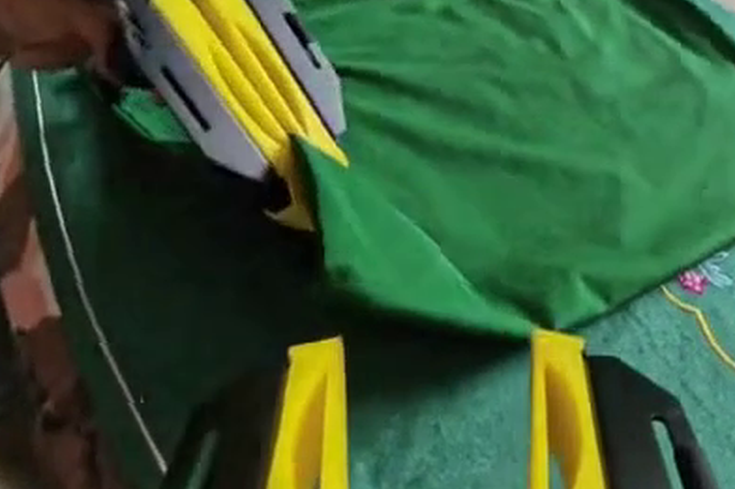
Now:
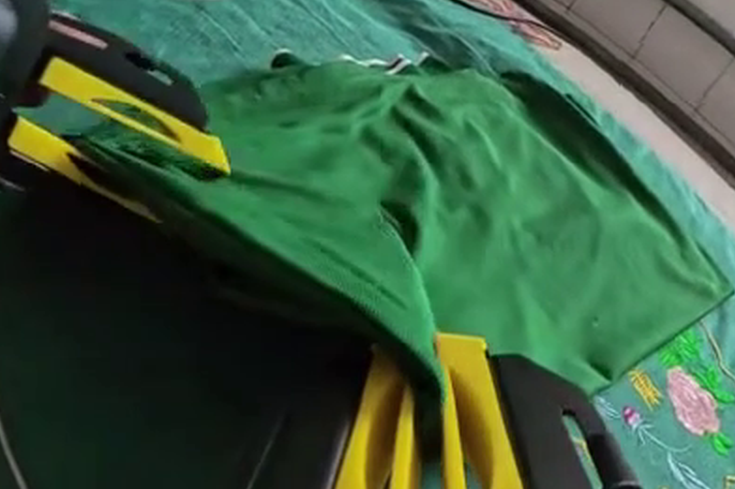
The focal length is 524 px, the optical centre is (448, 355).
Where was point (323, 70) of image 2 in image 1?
out of view
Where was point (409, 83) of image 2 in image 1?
out of view
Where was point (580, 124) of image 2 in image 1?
out of view
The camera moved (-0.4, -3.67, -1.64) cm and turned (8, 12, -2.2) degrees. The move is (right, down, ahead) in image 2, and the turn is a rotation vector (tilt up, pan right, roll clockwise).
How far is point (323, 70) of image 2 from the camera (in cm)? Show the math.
In image 1: out of view, so can't triangulate
Depth by eye ≈ 45.9 cm
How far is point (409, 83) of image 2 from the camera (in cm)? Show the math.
In image 1: out of view, so can't triangulate
Depth by eye ≈ 49.8 cm
